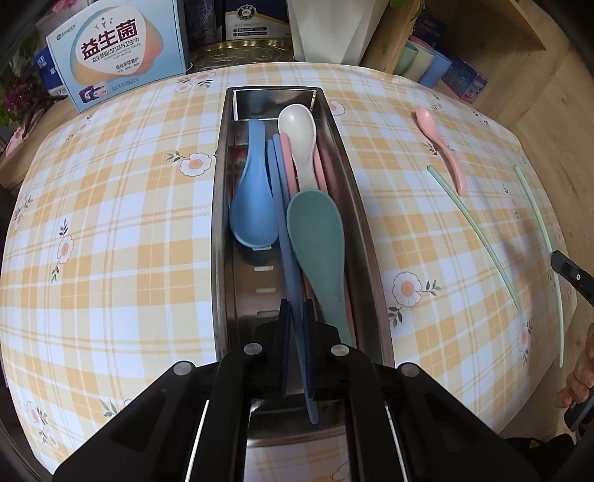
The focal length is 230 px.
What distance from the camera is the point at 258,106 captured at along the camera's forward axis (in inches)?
8.08

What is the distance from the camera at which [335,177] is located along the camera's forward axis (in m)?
0.17

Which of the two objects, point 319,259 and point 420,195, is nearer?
point 319,259

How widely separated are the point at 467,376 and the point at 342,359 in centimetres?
18.9

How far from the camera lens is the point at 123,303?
13.6 cm

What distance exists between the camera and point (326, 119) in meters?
0.18

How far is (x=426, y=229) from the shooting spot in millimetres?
195

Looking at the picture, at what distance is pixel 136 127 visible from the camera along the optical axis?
0.663 ft

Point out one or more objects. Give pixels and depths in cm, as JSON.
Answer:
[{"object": "teal spoon", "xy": [316, 245], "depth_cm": 14.7}, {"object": "cream spoon", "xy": [299, 137], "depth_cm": 19.3}, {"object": "dark blue chopstick", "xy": [288, 256], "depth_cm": 15.0}, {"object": "blue spoon", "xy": [253, 200], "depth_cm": 16.6}, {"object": "steel tray", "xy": [362, 223], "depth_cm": 14.1}]

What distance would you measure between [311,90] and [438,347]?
27.0 cm

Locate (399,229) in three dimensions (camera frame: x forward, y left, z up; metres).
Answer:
(0.190, -0.093, 0.015)

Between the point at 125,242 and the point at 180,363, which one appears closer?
the point at 180,363

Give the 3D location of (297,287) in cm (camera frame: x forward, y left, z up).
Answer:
(14.2, -0.1, -2.6)

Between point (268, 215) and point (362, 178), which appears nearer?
point (268, 215)

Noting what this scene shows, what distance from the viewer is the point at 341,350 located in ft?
0.25

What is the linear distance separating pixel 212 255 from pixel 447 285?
0.651 feet

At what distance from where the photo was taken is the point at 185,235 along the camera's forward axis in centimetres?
16.3

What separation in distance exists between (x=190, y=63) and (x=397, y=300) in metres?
0.50
